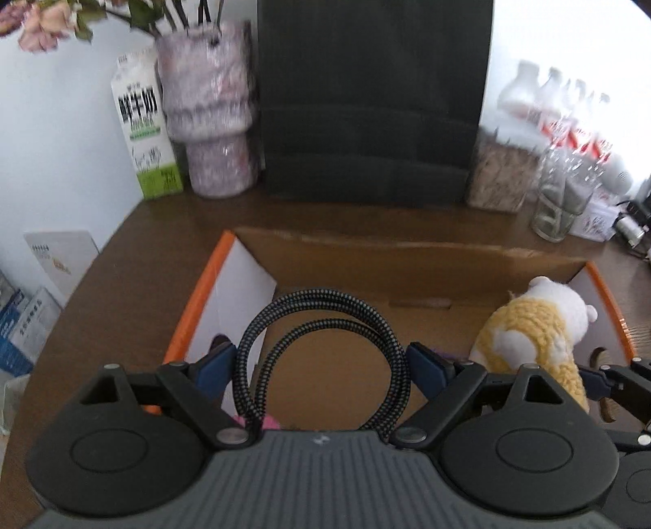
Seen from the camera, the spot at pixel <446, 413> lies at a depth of 6.6 centimeters.
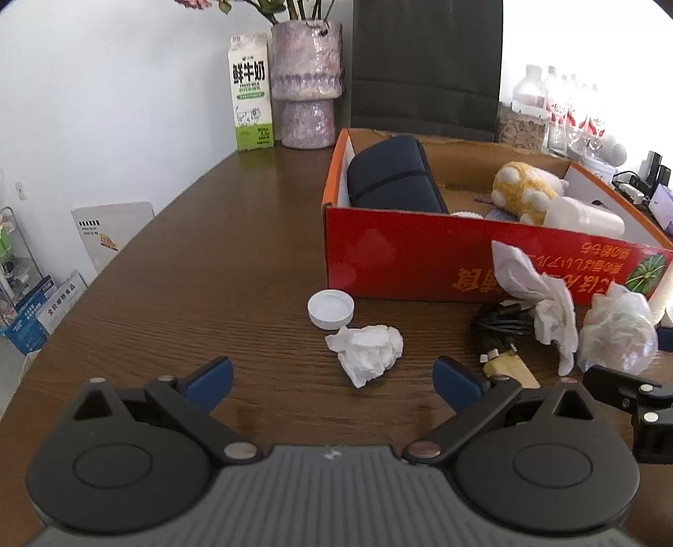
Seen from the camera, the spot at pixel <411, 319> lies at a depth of 20.7 centimeters.
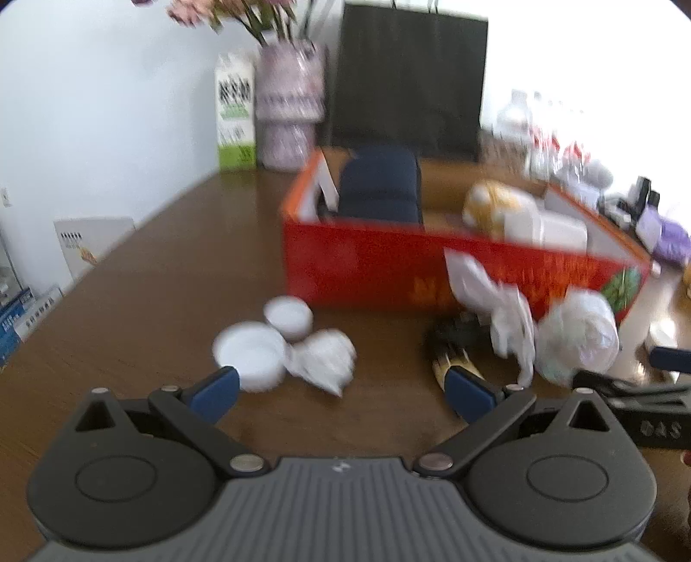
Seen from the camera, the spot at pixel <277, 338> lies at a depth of 18.9 centimeters.
